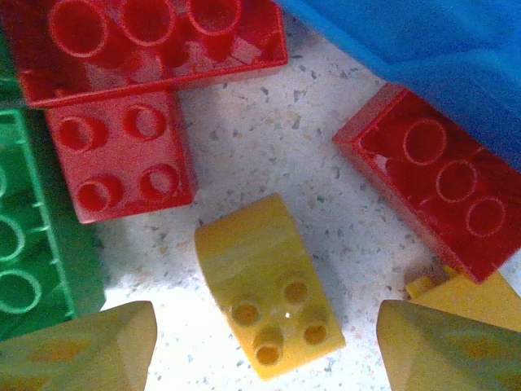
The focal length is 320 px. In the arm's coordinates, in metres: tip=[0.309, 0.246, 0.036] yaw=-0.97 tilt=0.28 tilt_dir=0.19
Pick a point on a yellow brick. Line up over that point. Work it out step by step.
Yellow brick: pixel (263, 281)
Where the gripper would land: (265, 313)
Error right in the picture ≈ 0.000 m
Error up in the picture ≈ 0.010 m
Picture right, in the arm's axes = (cos(yaw), sin(yaw)) = (cos(-0.97), sin(-0.97)) = (0.565, -0.825)
Picture up, in the arm's axes = (-sin(yaw), cos(yaw)) = (0.825, 0.565)
Move = error right × picture right + error up × picture up = 0.000 × (0.565, -0.825) + 0.010 × (0.825, 0.565) = (0.008, 0.006) m
Target = tip + move = (0.309, 0.246) + (0.008, 0.006) = (0.317, 0.252) m
Length of the move = √(0.008² + 0.006²) = 0.010 m
Lined up before the move (within 0.02 m)? 0.010 < 0.02, so yes
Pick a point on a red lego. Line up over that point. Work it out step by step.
Red lego: pixel (122, 146)
Where the gripper would land: (265, 313)
Error right in the picture ≈ -0.037 m
Error up in the picture ≈ 0.051 m
Picture right, in the arm's axes = (cos(yaw), sin(yaw)) = (cos(-0.97), sin(-0.97)) = (0.565, -0.825)
Picture up, in the arm's axes = (-sin(yaw), cos(yaw)) = (0.825, 0.565)
Move = error right × picture right + error up × picture up = -0.037 × (0.565, -0.825) + 0.051 × (0.825, 0.565) = (0.021, 0.059) m
Target = tip + move = (0.309, 0.246) + (0.021, 0.059) = (0.330, 0.305) m
Length of the move = √(0.021² + 0.059²) = 0.063 m
Lined up before the move (within 0.02 m)? 0.063 ≥ 0.02, so no
